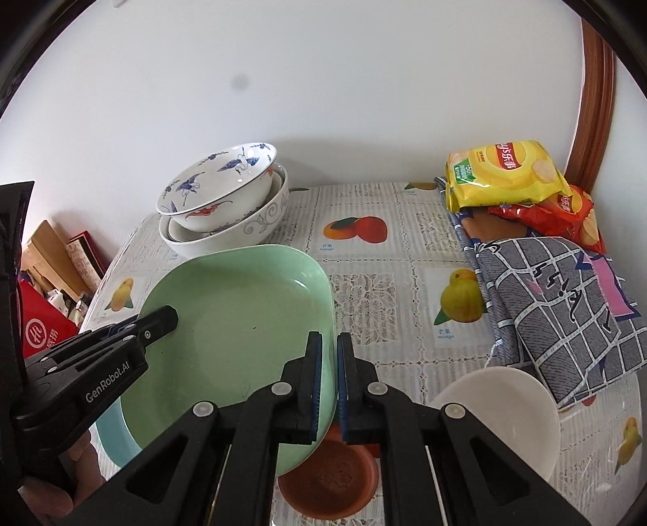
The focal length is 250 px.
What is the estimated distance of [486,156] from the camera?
0.897 ft

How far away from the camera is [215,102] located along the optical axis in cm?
32.2

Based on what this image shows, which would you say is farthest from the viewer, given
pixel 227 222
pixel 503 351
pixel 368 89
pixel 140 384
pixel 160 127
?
pixel 160 127

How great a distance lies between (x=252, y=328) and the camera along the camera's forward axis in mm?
159

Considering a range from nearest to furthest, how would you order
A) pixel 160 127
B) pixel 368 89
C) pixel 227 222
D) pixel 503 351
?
pixel 503 351 < pixel 227 222 < pixel 368 89 < pixel 160 127

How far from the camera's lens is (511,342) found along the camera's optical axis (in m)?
0.17

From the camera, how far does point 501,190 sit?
25.1 cm

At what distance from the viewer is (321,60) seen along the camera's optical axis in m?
0.28

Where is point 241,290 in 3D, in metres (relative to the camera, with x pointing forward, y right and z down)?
(0.176, -0.060, 0.020)

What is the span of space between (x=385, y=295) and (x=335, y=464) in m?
0.17

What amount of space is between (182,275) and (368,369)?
152 millimetres

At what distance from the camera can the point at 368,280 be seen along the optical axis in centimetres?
26.8

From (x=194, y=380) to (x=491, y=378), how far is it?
8.13 inches

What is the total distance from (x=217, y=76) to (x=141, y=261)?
33.9 centimetres

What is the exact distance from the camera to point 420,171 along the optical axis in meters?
0.39

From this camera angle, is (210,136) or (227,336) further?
(210,136)

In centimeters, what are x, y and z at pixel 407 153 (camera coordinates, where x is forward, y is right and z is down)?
(37.3, 13.7, -18.4)

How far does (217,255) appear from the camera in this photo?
0.562 ft

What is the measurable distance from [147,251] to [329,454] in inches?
17.24

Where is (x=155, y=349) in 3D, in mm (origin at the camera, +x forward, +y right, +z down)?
(144, -123, 61)

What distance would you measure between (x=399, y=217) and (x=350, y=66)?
0.787 ft

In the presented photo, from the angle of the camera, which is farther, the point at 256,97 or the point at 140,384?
the point at 256,97

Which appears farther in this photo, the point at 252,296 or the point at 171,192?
the point at 171,192
